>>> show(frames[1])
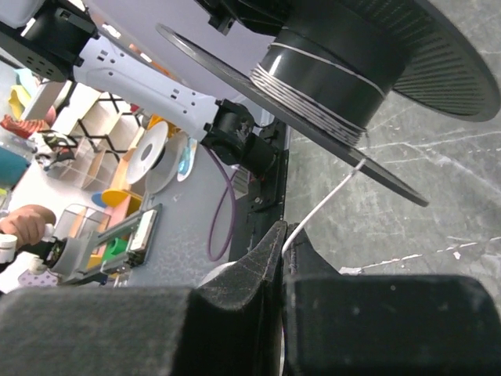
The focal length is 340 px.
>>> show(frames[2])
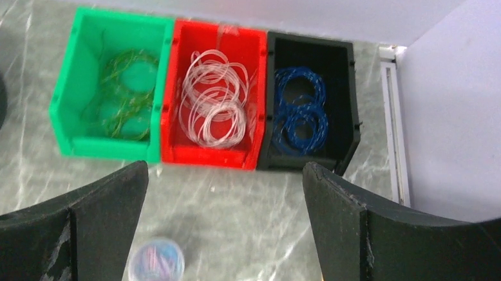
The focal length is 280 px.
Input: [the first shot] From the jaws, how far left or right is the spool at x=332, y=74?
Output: right 1.9 cm
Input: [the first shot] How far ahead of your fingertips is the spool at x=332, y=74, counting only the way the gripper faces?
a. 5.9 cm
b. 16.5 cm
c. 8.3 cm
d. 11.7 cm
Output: a
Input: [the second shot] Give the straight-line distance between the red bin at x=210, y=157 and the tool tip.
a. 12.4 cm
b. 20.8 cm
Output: b
